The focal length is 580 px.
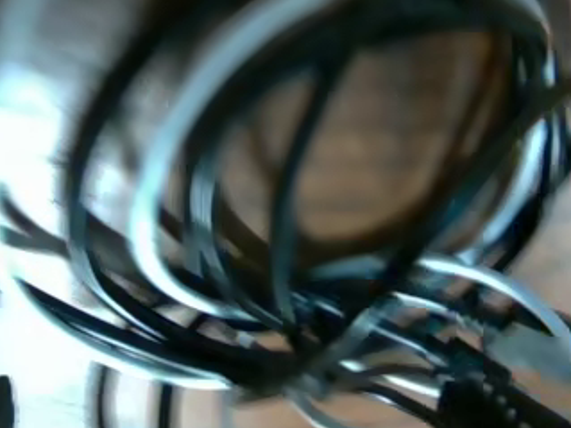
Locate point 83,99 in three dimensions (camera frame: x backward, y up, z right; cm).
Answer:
(-8.2, 1.7, -3.0)

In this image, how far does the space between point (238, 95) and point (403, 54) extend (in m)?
0.03

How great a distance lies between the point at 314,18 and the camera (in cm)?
8.7

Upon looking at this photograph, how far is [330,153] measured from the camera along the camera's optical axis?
109 mm

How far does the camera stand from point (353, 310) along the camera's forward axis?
125mm

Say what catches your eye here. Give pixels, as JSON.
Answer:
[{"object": "cables", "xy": [315, 201]}]

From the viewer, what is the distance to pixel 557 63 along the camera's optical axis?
0.11 meters

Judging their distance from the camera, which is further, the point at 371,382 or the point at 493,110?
the point at 371,382

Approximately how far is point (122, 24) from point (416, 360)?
0.11m

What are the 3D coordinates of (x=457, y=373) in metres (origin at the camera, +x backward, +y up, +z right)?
(-0.140, -0.037, 0.040)

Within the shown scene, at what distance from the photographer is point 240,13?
0.08 metres

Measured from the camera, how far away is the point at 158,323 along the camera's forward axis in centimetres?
11.0

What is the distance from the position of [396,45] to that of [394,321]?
63 mm

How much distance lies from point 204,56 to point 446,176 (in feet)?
0.21

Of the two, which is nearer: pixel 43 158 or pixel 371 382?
pixel 43 158

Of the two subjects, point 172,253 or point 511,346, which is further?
point 511,346

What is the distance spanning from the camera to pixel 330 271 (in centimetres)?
12.4

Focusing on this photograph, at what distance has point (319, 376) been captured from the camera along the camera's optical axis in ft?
0.42
